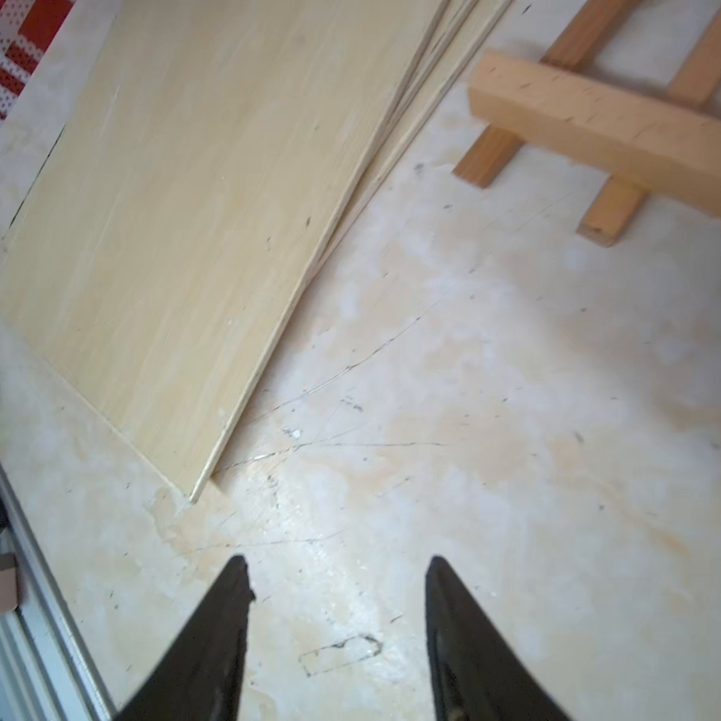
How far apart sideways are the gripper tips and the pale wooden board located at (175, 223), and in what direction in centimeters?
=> 12.5 centimetres left
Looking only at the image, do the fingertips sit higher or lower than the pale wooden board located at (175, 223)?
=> lower
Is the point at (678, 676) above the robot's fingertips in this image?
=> no
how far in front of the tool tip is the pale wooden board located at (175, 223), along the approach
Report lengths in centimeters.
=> 26.7 centimetres
